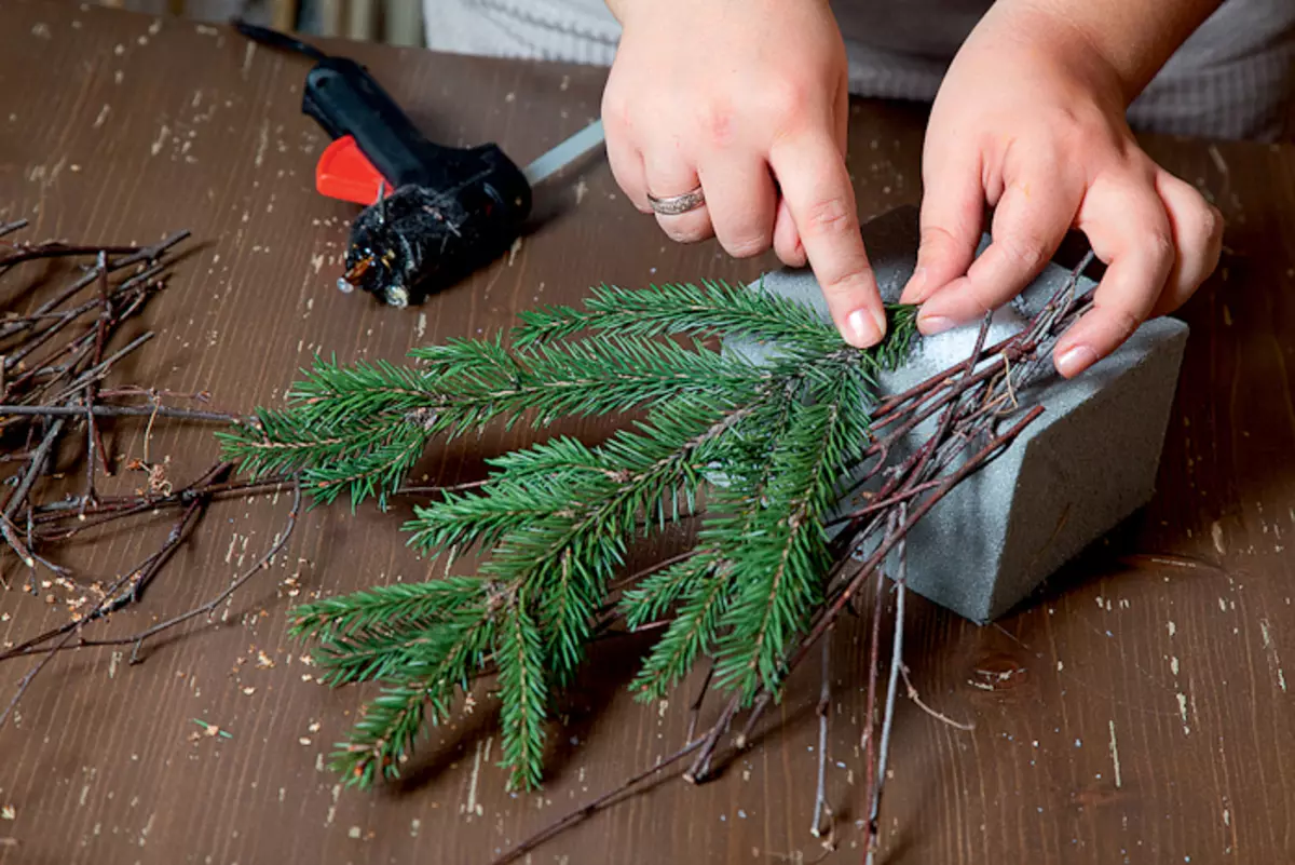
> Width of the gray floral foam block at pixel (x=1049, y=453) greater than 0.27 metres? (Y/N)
N
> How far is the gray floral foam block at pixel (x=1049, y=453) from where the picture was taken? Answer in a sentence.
From where the picture was taken, the gray floral foam block at pixel (x=1049, y=453) is about 616 millimetres away.
